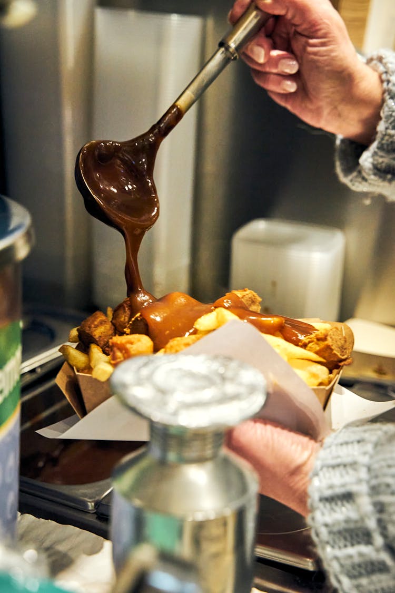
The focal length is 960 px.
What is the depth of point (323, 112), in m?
0.97
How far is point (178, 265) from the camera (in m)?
1.09
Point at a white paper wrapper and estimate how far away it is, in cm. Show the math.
Pixel: (226, 343)
Endpoints: (39, 431), (299, 379)
Apparent span = √((299 − 39)² + (431 − 379)²) = 265 px
Actual span ≈ 17.0 cm
Depth = focal length × actual span / apparent span = 960 × 17.0 / 265 = 61.6 cm
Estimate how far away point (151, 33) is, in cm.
95.5
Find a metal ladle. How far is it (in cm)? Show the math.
Pixel: (134, 159)
Endpoints: (106, 223), (253, 2)
Apparent span = √((253 − 106)² + (223 − 2)²) = 265 px
Actual span ≈ 20.1 cm
Depth = focal length × actual span / apparent span = 960 × 20.1 / 265 = 72.8 cm
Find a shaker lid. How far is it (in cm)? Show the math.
Pixel: (189, 389)
Endpoints: (110, 383), (265, 396)
Apparent span = √((265 − 110)² + (396 − 383)²) = 156 px
Actual span ≈ 7.2 cm
Depth = focal length × actual span / apparent span = 960 × 7.2 / 156 = 44.3 cm
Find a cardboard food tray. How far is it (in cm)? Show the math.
Pixel: (101, 391)
Endpoints: (61, 389), (336, 384)
Apparent span = √((336 − 61)² + (389 − 384)²) = 275 px
Actual span ≈ 19.1 cm
Depth = focal length × actual span / apparent span = 960 × 19.1 / 275 = 66.7 cm
